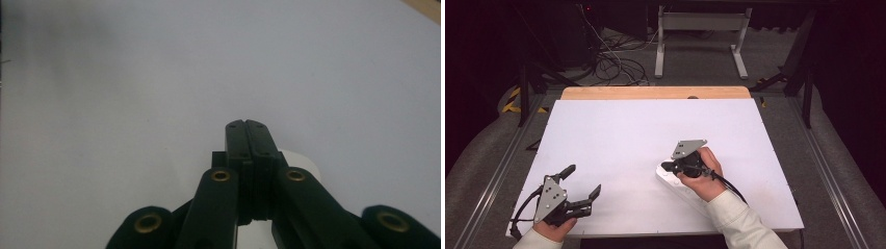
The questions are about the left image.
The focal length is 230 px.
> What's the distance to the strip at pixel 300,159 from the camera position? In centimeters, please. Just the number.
16
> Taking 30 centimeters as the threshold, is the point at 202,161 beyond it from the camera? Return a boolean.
False
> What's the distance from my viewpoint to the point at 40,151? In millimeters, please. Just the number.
180
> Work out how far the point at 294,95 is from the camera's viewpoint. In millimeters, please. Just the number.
228
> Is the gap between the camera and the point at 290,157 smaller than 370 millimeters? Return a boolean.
True
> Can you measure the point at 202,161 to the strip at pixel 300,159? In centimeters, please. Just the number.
8
